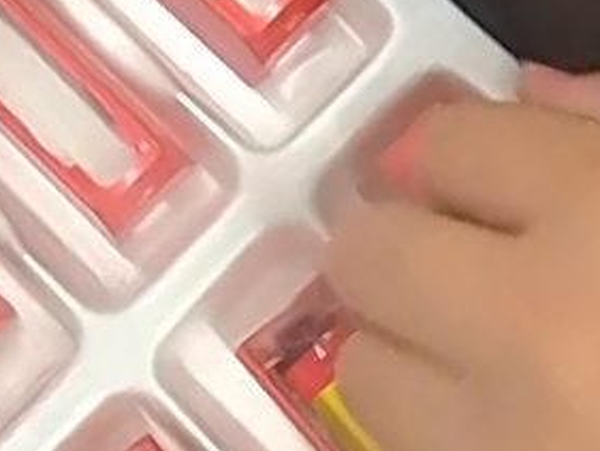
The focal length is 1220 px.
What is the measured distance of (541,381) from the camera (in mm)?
188

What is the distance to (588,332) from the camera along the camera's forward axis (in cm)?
18.4

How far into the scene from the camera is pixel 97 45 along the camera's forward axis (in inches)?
10.82

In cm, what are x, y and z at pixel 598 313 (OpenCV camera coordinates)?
(4.3, 1.3, 18.4)

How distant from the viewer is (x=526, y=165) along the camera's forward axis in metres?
0.204

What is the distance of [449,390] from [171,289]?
0.085 meters

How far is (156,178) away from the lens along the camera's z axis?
0.264m

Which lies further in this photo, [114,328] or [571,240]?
[114,328]

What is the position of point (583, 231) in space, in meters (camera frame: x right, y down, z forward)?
(0.042, 0.001, 0.188)

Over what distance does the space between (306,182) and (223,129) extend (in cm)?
2.2

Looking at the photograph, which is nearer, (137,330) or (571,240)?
(571,240)

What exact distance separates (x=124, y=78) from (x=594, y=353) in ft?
0.439

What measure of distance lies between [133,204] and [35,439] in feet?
0.179

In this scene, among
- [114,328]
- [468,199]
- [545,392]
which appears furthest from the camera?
[114,328]

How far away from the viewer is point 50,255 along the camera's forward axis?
0.287m

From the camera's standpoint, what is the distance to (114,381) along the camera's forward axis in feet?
0.865

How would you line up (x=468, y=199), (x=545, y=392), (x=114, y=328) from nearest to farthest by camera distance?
(x=545, y=392)
(x=468, y=199)
(x=114, y=328)

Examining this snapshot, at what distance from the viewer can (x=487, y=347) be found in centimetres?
19.5

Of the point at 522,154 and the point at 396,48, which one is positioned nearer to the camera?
the point at 522,154

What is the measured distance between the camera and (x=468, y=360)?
198mm

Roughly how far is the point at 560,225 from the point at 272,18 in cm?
9.8

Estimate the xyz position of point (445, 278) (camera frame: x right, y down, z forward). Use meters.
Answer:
(0.024, 0.009, 0.205)

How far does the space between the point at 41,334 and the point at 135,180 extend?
48 millimetres
